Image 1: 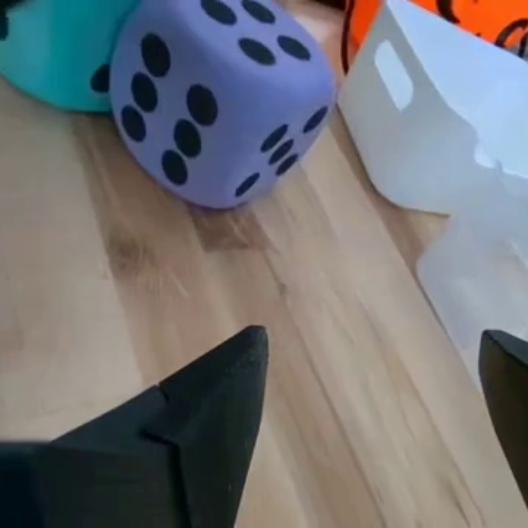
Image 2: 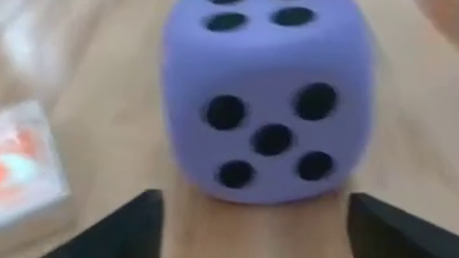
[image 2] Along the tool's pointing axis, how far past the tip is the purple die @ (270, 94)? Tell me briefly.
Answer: Around 56 mm forward.
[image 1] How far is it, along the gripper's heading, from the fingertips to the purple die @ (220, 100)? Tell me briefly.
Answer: That'd be 105 mm.
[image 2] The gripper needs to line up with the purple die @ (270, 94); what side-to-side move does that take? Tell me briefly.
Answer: Probably 9 mm right.
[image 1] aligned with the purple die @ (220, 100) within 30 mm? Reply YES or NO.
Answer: NO.
